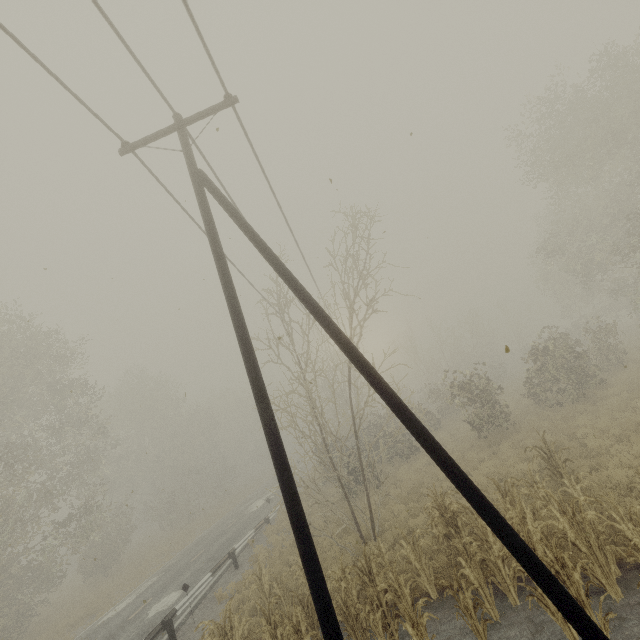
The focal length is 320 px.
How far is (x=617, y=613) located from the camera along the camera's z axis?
5.57 meters

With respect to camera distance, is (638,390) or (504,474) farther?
(638,390)

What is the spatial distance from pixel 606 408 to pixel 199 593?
63.3 feet

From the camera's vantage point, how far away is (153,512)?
34062 millimetres

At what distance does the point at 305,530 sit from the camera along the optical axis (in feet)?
16.6

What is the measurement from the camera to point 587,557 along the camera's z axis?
601cm

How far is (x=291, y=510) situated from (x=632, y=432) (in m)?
11.6

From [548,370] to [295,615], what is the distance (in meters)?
16.7

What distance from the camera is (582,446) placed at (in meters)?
12.1

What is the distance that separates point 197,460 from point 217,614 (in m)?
31.4

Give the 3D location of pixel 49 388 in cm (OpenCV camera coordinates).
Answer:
(-1651, 418, 1953)

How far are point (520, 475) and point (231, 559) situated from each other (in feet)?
46.9

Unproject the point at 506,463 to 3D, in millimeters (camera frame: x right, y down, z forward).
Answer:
(7549, 5809, 12953)

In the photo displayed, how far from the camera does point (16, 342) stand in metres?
19.8

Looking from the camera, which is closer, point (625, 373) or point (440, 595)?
point (440, 595)

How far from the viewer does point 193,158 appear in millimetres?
7109

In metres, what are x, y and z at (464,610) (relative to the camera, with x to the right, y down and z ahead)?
(2.81, 5.66, 6.23)

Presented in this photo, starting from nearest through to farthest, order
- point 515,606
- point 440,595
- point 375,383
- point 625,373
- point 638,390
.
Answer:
point 375,383 < point 515,606 < point 440,595 < point 638,390 < point 625,373

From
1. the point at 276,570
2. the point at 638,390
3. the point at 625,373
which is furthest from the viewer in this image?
the point at 625,373

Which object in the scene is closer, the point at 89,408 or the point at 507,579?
the point at 507,579

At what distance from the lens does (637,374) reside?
16719 millimetres

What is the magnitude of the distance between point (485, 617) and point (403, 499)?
7.19 m
